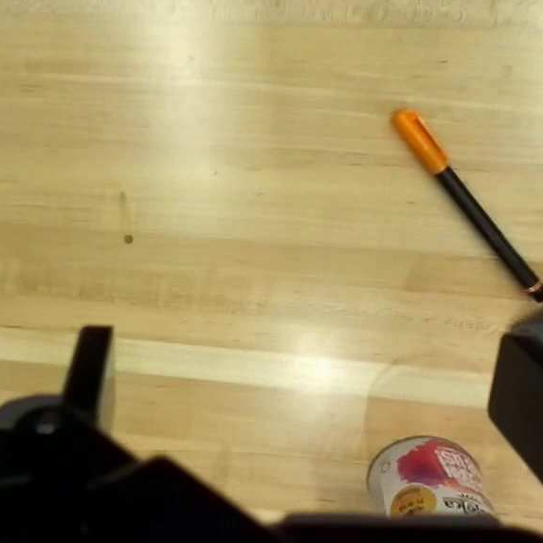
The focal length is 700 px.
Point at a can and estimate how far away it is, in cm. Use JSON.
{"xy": [425, 482], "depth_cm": 43.2}
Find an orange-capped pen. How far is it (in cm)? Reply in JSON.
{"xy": [473, 208], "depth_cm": 40.0}
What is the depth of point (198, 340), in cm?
47.0
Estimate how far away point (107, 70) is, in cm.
41.0
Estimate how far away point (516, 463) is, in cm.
47.1
